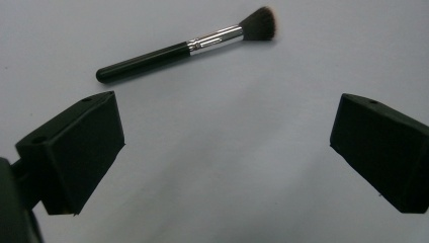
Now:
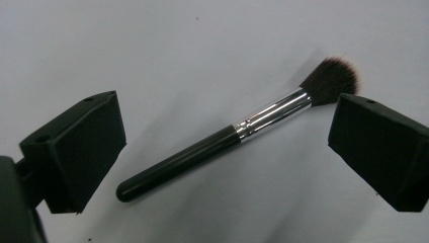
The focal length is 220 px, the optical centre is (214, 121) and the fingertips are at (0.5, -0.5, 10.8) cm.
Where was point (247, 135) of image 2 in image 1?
[195, 49]
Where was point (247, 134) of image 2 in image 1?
[195, 48]
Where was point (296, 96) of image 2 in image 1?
[233, 28]
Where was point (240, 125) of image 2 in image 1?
[190, 41]
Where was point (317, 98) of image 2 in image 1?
[249, 36]
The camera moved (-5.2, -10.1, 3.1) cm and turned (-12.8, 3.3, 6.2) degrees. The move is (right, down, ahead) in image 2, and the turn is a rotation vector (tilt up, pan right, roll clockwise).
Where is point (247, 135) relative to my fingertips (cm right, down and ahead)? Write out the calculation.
Match in image 1: (195, 49)
Lens distortion: small
With the camera's turn undone = (195, 49) rotated by (12.8, -3.3, -6.2) degrees = (168, -8)
Disparity in y = -8 − 135 = -143 px
Pixels from centre = -8 − 121 = -129 px
Depth = (focal length × move down − pixels from centre × move ahead) / disparity = (220 × (-10.1) − (-129) × 3.1) / (-143) = (-2222 − (-399.9)) / (-143) = -1822.1 / (-143) = 12.7 cm
Right of the camera = (x − centre x) × depth / focal length = (247 − 214) × 12.7 / 220 = 1.9 cm
Down from the camera = (y − centre y) × depth / focal length = (135 − 121) × 12.7 / 220 = 0.8 cm
Offset = (right, down, depth) − fingertips = (1.9, 0.8, 12.7) − (0.5, -0.5, 10.8) = (1.4, 1.3, 1.9) cm
Between the fingers? maybe
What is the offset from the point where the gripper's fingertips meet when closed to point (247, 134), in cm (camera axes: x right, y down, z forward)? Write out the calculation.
Match in image 1: (195, 48)
Lens distortion: small
With the camera's turn undone = (195, 48) rotated by (12.8, -3.3, -6.2) degrees = (168, -9)
Disparity in y = -9 − 134 = -143 px
Pixels from centre = -9 − 121 = -130 px
Depth = (focal length × move down − pixels from centre × move ahead) / disparity = (220 × (-10.1) − (-130) × 3.1) / (-143) = (-2222 − (-403)) / (-143) = -1819 / (-143) = 12.7 cm
Right of the camera = (x − centre x) × depth / focal length = (247 − 214) × 12.7 / 220 = 1.9 cm
Down from the camera = (y − centre y) × depth / focal length = (134 − 121) × 12.7 / 220 = 0.8 cm
Offset = (right, down, depth) − fingertips = (1.9, 0.8, 12.7) − (0.5, -0.5, 10.8) = (1.4, 1.3, 1.9) cm
Between the fingers? maybe
